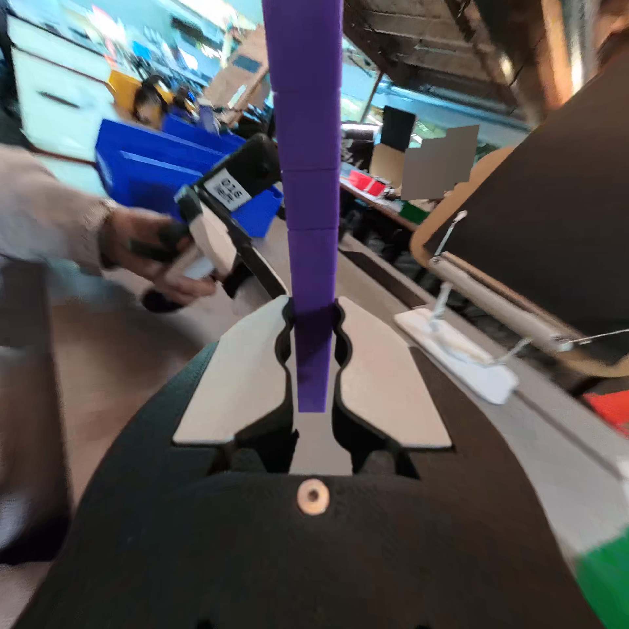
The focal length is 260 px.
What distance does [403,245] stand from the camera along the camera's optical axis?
1997 millimetres

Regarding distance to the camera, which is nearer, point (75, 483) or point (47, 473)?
point (75, 483)

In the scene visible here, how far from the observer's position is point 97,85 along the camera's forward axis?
1140 millimetres

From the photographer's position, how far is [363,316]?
112 mm

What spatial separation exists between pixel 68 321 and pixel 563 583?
0.35 m

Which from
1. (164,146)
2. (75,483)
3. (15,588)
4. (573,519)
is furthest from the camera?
(164,146)

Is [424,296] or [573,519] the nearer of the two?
[573,519]

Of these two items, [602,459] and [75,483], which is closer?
[75,483]

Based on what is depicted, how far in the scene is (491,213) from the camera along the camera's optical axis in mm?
419

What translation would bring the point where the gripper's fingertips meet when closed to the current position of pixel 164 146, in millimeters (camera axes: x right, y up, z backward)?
(-306, 337, -396)

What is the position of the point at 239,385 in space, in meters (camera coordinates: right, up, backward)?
(-0.022, -0.021, -0.078)

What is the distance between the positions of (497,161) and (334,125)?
502mm

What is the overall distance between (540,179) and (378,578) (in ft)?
1.79

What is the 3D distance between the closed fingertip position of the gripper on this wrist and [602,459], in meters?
0.57

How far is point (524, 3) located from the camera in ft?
8.61

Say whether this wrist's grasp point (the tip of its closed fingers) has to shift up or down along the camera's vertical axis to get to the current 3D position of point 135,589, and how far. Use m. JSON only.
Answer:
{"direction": "down", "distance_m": 0.048}

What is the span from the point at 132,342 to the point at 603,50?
629.2cm

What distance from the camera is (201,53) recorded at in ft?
15.69

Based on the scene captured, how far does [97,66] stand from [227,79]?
102.8 cm

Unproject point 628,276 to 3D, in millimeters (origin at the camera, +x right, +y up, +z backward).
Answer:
(388, 47, -326)

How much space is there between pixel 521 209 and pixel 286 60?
46.8cm

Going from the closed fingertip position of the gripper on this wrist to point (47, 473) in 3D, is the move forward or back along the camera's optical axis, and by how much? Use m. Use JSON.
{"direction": "forward", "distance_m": 0.122}

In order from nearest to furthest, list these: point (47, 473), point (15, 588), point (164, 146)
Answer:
point (15, 588) → point (47, 473) → point (164, 146)

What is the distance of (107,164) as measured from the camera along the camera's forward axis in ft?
1.45

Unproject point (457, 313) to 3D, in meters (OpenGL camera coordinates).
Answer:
(1.334, 0.011, -2.457)

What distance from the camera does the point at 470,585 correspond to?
0.133 feet

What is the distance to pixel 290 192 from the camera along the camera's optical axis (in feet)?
0.31
